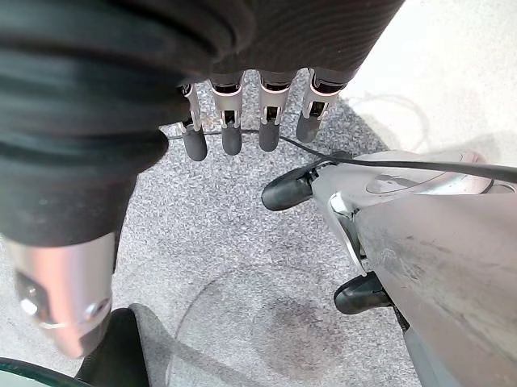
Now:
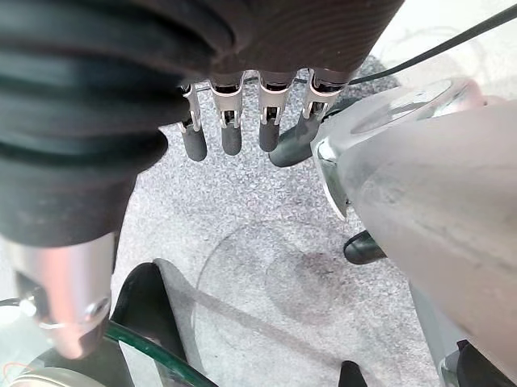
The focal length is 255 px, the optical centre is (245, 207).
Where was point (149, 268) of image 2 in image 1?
[123, 315]
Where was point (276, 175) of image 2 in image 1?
[268, 218]
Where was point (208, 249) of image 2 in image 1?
[192, 294]
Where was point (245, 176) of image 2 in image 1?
[237, 218]
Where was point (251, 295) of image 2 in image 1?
[235, 346]
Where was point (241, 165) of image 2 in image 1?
[233, 207]
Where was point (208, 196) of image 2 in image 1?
[196, 237]
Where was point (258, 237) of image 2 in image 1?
[246, 281]
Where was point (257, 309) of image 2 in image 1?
[241, 362]
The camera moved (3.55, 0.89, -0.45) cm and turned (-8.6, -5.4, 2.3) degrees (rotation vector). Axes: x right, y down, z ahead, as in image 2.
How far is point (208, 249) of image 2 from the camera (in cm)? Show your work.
In image 1: (192, 294)
Lens distortion: small
Without the rotation = (192, 294) rotated by (8.6, 5.4, -2.3) degrees = (221, 254)
Parallax in x = 221 − 208 = 13 px
Pixels from centre = 221 − 245 = -24 px
Depth = (focal length × move right − pixels from centre × move ahead) / parallax = (255 × 3.55 − (-24) × (-0.45)) / 13 = (905.25 − 10.8) / 13 = 894.45 / 13 = 68.8 cm
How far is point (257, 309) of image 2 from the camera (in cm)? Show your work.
In image 1: (241, 362)
Lens distortion: small
Without the rotation = (241, 362) rotated by (8.6, 5.4, -2.3) degrees = (270, 314)
Parallax in x = 270 − 257 = 13 px
Pixels from centre = 270 − 245 = 25 px
Depth = (focal length × move right − pixels from centre × move ahead) / parallax = (255 × 3.55 − 25 × (-0.45)) / 13 = (905.25 − (-11.25)) / 13 = 916.5 / 13 = 70.5 cm
